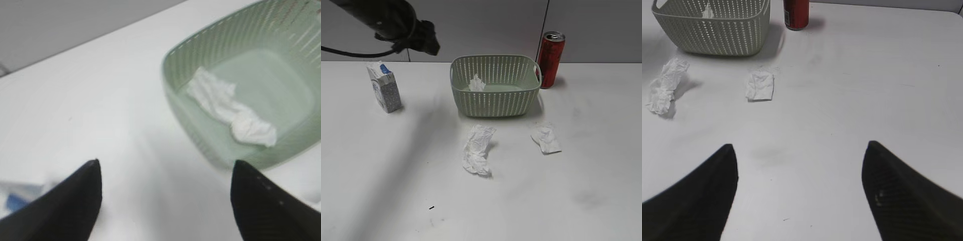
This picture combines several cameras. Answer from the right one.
the basket at (x=713, y=35) forward distance from tips along the gripper's pointing direction (centimeters): 37
TCP centering move for the basket at (x=713, y=35) (centimeters; use signs: + is left and down): (15, -1)
